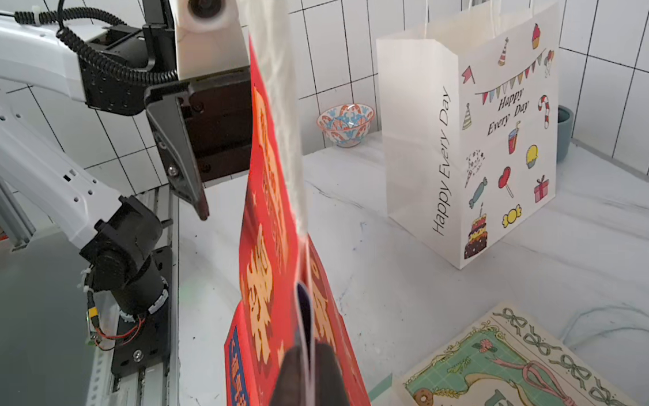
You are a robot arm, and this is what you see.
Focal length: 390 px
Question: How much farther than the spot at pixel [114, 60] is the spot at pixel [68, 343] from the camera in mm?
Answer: 224 millimetres

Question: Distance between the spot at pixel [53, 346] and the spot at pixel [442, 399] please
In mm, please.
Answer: 495 millimetres

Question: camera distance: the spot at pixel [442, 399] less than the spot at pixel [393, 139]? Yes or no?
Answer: Yes

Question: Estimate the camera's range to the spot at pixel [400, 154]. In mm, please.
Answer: 537 millimetres

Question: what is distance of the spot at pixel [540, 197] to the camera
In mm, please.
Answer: 579 millimetres

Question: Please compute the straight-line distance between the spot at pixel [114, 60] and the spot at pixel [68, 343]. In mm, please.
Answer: 400 millimetres

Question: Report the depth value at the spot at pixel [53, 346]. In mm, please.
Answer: 533 millimetres

